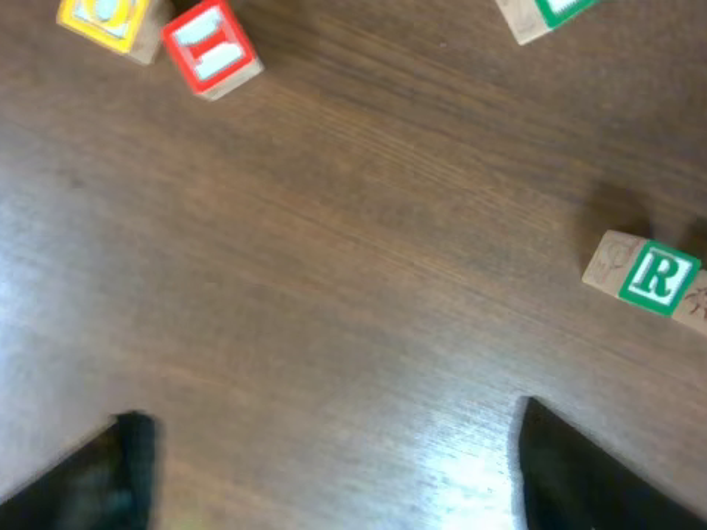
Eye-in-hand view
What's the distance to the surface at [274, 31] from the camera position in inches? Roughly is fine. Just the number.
9
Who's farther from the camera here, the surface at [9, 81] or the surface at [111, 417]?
surface at [111, 417]
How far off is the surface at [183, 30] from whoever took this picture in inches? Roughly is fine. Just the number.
7
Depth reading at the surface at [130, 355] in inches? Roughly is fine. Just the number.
10
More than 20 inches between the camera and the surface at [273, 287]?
No
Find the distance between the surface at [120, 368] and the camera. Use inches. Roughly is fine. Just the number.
10
